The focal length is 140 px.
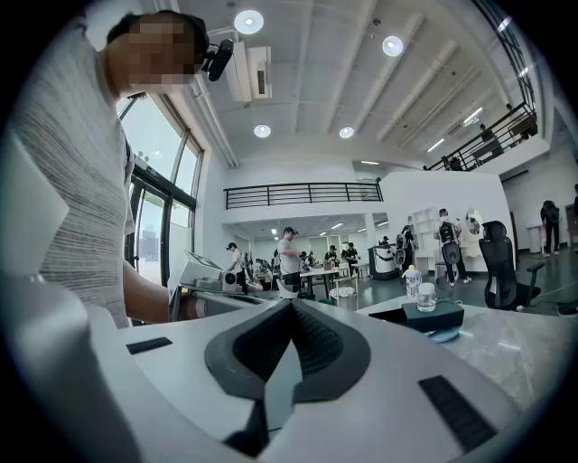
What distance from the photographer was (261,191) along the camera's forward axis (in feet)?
14.320

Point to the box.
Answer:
(432, 315)

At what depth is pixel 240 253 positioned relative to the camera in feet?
11.605

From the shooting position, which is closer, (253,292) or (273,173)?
(253,292)

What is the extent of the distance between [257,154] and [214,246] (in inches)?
138.04

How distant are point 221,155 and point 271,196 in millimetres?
2257

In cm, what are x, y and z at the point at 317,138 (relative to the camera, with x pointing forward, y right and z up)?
(466.6, 102.6, 362.8)

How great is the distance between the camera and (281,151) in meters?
4.538

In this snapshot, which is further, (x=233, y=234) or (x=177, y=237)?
(x=233, y=234)

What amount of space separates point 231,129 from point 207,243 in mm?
3800

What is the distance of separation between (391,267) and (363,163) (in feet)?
13.673

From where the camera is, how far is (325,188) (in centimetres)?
451.9

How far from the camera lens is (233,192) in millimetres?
4332

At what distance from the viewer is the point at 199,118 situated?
2.529 m

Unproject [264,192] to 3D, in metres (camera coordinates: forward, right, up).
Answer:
(4.383, -0.893, 1.322)

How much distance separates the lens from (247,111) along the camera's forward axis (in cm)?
325.1

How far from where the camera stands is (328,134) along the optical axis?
14.611 ft
